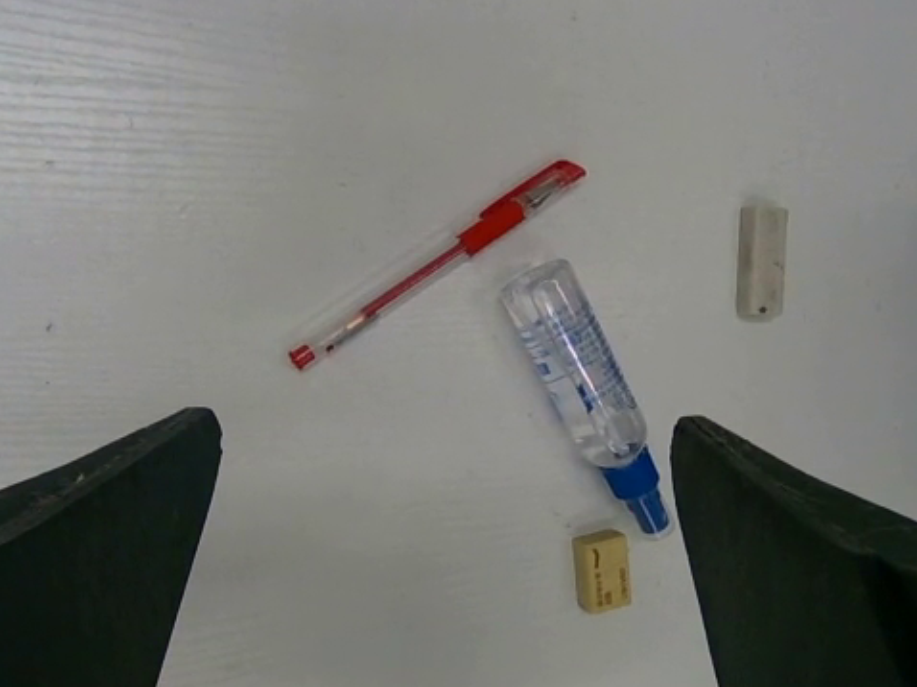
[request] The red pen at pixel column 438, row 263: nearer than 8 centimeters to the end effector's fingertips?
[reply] No.
